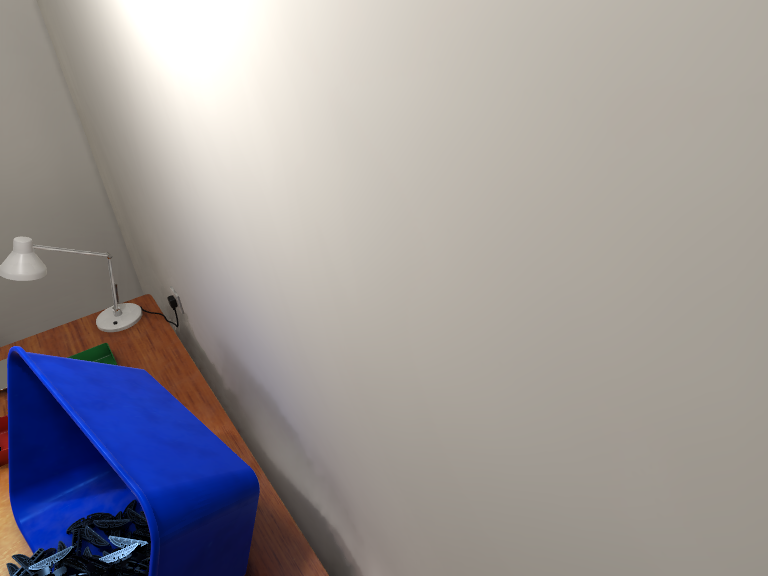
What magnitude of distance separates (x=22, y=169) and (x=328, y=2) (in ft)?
8.34

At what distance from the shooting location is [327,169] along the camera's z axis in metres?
0.64

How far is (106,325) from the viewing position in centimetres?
210.1

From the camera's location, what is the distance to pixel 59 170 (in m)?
2.57

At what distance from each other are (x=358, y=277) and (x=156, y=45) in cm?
69.9

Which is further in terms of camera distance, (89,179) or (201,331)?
(89,179)

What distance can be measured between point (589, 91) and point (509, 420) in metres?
0.31

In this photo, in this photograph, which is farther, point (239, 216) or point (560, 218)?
point (239, 216)

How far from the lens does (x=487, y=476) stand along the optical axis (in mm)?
594

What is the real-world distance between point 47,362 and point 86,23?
0.95 m

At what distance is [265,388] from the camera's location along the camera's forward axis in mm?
1359

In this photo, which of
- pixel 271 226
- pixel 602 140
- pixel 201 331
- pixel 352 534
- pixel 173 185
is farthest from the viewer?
pixel 201 331

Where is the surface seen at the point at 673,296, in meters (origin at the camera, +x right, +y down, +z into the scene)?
(0.173, 0.005, 0.326)

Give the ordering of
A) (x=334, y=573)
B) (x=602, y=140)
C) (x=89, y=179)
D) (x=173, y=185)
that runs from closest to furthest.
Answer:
(x=602, y=140) < (x=173, y=185) < (x=334, y=573) < (x=89, y=179)

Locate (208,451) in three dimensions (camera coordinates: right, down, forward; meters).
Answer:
(-0.387, 0.360, 1.202)

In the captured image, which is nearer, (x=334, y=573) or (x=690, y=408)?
(x=690, y=408)

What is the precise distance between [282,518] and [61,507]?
23.80 inches

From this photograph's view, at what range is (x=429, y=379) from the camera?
2.040 feet

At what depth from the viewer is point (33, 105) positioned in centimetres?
239.1

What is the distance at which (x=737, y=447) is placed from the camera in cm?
32.8

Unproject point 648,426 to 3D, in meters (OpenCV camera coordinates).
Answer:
(0.184, 0.096, 0.379)

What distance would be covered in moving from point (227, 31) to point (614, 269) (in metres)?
0.62

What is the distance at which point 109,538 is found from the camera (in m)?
1.34
